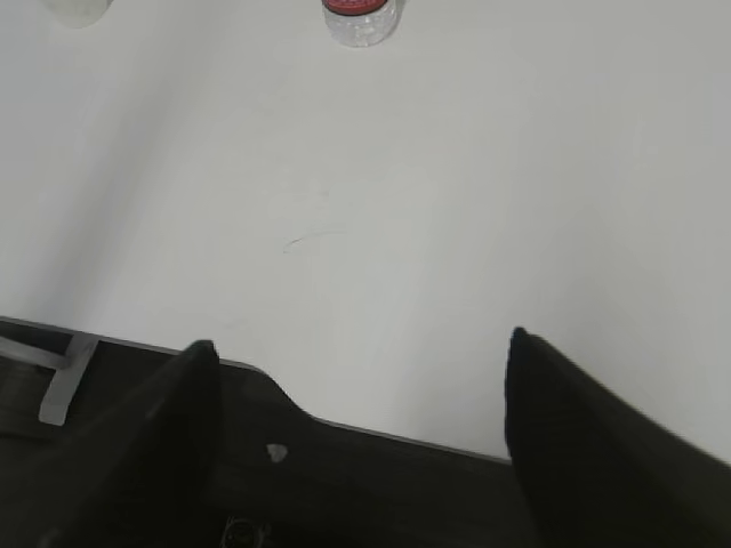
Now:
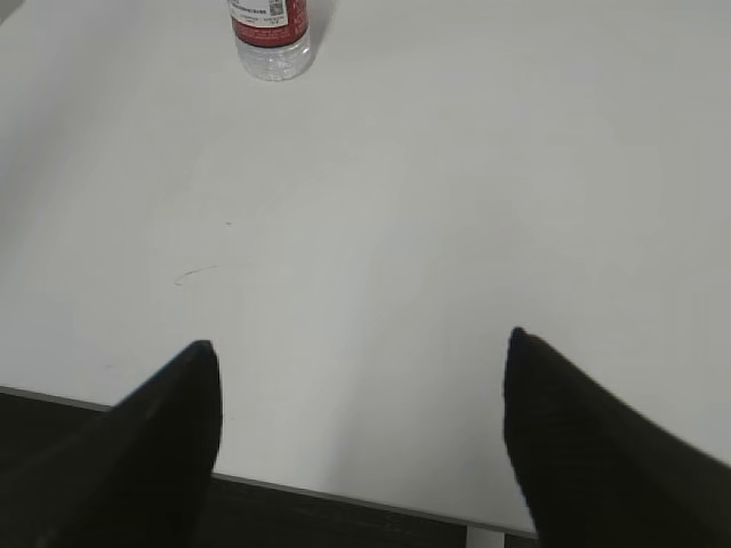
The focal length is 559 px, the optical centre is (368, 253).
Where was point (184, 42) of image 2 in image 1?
[274, 14]
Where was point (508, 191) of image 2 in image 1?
[599, 148]
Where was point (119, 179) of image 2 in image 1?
[225, 154]
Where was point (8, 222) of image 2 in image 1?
[136, 196]
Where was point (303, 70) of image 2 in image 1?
[389, 33]
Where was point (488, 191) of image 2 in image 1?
[577, 149]
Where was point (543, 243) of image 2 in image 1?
[635, 202]
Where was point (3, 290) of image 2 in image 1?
[138, 258]
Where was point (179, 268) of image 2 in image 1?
[284, 236]
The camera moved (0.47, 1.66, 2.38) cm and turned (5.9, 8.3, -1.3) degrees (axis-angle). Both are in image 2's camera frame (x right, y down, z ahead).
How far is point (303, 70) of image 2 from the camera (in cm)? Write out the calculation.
In image 1: (389, 33)
Lens distortion: small
Without the rotation = (389, 33) rotated by (-5.9, -8.3, 1.3) degrees = (313, 96)
Parallax in y = 96 - 70 = 26 px
Pixels from centre = 96 - 253 = -157 px
Depth = (focal length · move down - pixels from centre · move ahead) / parallax = (559 · 1.66 - (-157) · 2.38) / 26 = (927.94 - (-373.66)) / 26 = 1301.6 / 26 = 50.1 cm
